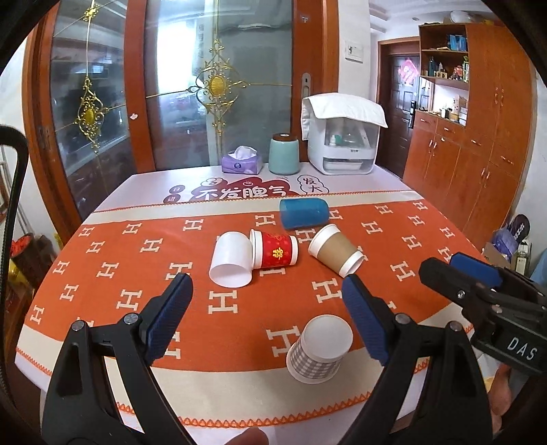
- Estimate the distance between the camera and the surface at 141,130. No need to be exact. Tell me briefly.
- I'd say 70cm.
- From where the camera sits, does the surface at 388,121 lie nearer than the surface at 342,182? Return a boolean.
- False
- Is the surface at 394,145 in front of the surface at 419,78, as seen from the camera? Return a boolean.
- False
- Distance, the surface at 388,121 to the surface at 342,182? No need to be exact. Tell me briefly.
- Straight line: 308cm.
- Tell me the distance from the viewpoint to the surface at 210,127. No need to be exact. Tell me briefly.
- Roughly 79cm from the viewpoint.
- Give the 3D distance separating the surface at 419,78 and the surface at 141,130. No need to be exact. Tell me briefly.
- Estimated: 324cm.
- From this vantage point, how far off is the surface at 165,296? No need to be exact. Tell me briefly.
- Somewhere near 9cm.
